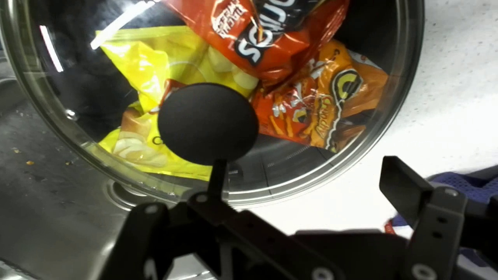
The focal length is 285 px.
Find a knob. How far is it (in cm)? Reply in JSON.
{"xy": [208, 124], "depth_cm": 16.3}
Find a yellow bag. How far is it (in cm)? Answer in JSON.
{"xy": [152, 78], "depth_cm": 21.0}
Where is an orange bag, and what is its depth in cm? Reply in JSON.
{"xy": [317, 101], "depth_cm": 21.7}
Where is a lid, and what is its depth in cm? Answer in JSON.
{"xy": [414, 51], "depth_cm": 19.6}
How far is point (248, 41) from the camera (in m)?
0.19
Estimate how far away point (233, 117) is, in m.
0.16
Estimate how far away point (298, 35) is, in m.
0.18
